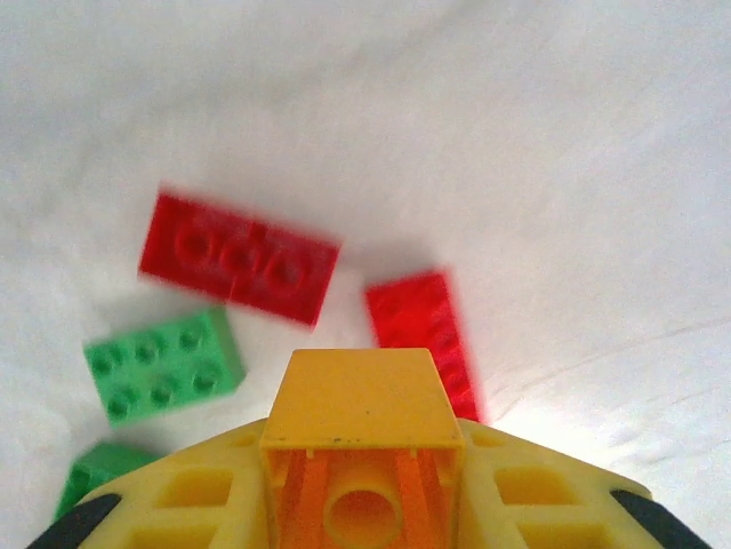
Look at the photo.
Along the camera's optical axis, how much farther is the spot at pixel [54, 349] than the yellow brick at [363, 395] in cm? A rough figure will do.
10 cm

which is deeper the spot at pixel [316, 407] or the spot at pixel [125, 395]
the spot at pixel [125, 395]

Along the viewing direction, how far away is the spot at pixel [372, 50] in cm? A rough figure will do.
17 cm

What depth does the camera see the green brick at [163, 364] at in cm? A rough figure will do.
16 cm

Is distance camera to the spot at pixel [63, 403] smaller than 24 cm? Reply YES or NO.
YES

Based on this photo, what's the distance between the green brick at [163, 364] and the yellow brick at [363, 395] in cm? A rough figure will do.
10 cm

